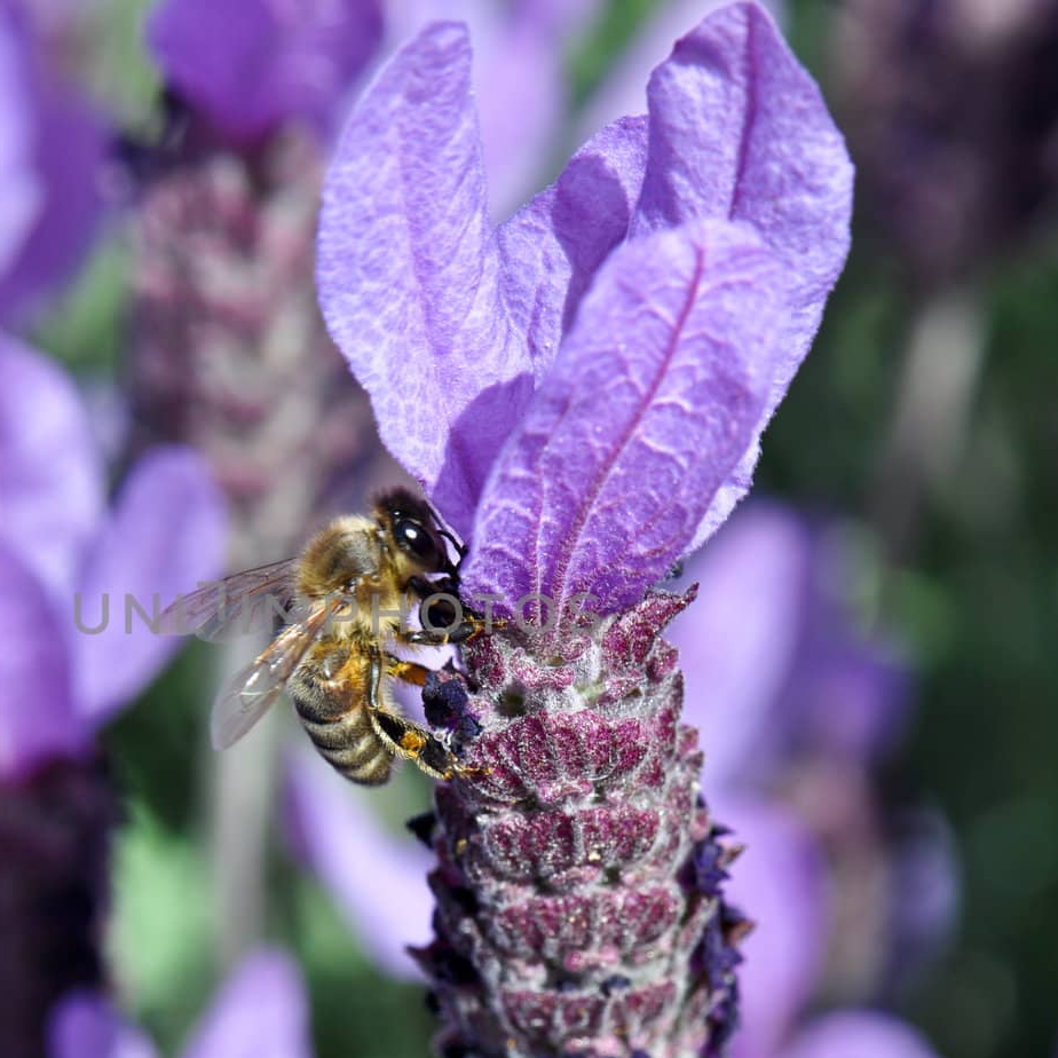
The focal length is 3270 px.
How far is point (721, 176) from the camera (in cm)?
11.5
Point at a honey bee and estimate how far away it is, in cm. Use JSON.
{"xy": [345, 637], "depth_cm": 14.4}
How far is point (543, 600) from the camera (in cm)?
11.8
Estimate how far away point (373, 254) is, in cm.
11.6
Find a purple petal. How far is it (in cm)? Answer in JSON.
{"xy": [420, 262], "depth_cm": 11.6}
